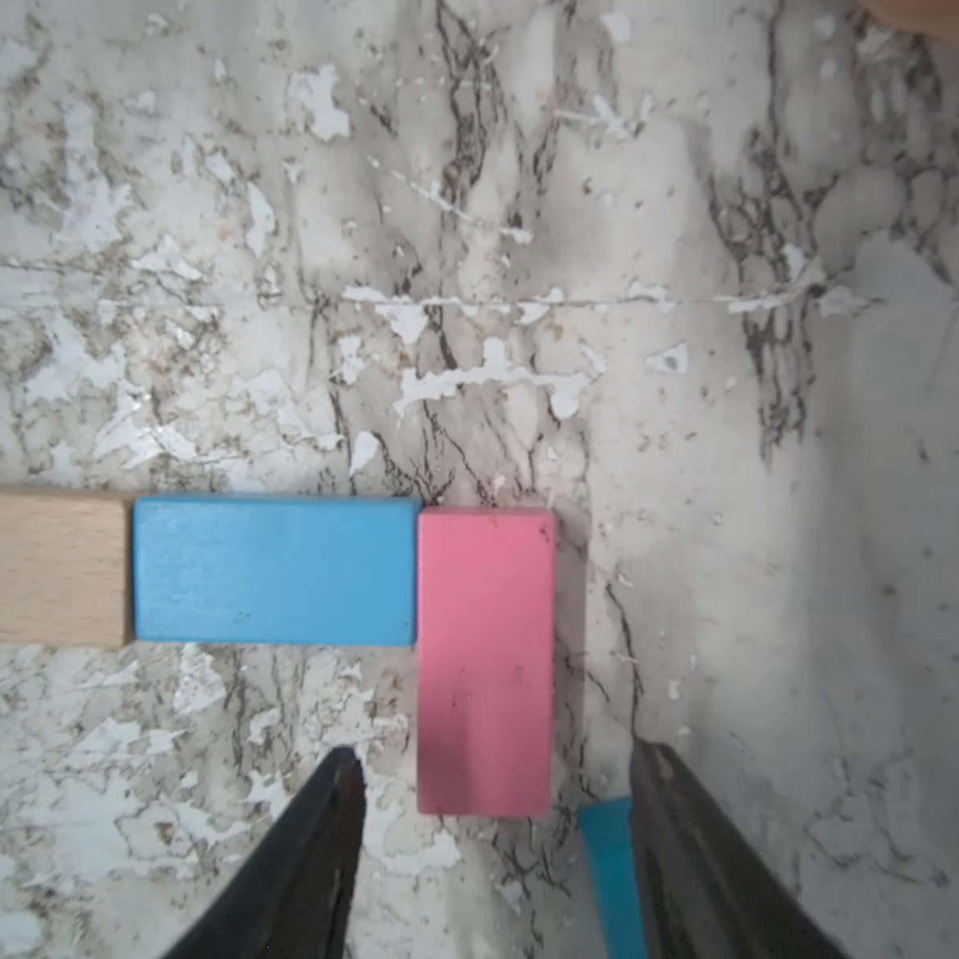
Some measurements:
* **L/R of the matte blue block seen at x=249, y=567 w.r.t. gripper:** left
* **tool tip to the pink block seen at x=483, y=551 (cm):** 4
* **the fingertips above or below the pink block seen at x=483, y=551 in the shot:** below
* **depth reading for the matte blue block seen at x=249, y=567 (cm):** 11
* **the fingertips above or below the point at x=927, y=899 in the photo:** above
